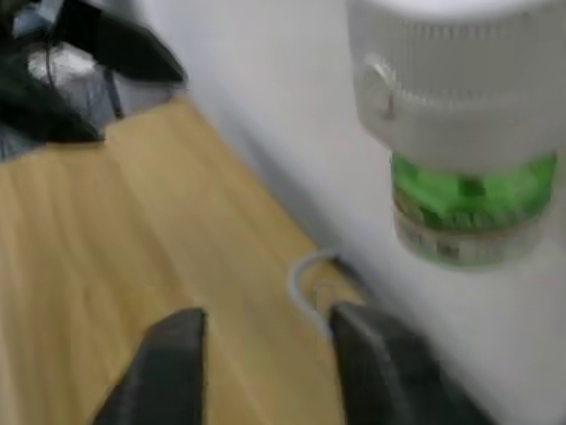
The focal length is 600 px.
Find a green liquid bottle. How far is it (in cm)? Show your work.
Position in the image: (456, 219)
Edge pixels: (394, 210), (546, 210)
Size in the image = 546 − 394 = 152 px
True size ≈ 4.1 cm
Distance = focal length × true size / size in the image = 600 × 4.1 / 152 = 16.2 cm
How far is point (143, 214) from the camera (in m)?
0.531
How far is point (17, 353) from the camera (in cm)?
44.0
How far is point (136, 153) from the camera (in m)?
0.610
